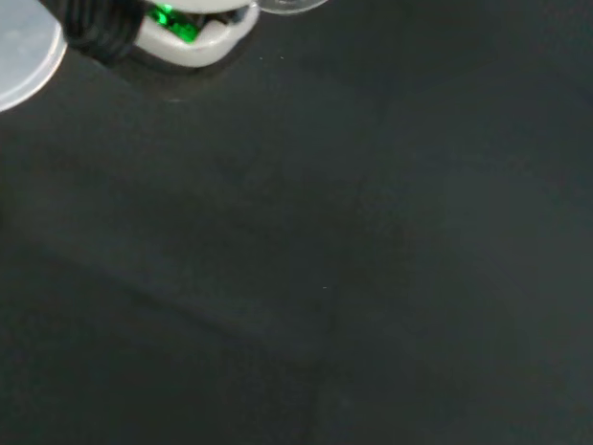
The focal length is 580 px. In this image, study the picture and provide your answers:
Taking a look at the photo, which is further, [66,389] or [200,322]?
[200,322]

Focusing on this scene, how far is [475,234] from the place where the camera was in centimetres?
46.8

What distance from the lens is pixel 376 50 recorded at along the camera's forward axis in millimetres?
485

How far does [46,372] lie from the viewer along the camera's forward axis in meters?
0.28

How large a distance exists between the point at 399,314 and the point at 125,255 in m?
0.19

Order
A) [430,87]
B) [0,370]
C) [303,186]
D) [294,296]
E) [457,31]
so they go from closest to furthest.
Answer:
[0,370]
[294,296]
[303,186]
[430,87]
[457,31]

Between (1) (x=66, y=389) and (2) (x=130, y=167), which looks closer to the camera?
(1) (x=66, y=389)

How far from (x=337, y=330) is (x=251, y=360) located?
0.210 feet

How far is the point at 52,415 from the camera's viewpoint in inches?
11.03

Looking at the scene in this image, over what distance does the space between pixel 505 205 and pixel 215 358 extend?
0.29 m

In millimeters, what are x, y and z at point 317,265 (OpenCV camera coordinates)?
(14, 28, 383)

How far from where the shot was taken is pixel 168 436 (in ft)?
0.99

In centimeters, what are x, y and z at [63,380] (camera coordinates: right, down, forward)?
(-11.3, 7.7, 28.8)

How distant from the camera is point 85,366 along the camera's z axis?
29.5cm

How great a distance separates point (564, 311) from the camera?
487 millimetres

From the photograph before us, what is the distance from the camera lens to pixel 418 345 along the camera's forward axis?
1.315ft

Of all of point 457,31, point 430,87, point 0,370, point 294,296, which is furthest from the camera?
point 457,31

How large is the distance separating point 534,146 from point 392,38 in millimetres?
170

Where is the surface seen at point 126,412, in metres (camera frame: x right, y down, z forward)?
(-0.085, 0.096, 0.296)

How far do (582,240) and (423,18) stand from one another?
24.7 cm

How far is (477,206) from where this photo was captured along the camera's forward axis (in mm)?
480

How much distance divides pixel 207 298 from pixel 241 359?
4.0 centimetres

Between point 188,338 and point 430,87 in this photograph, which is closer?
point 188,338
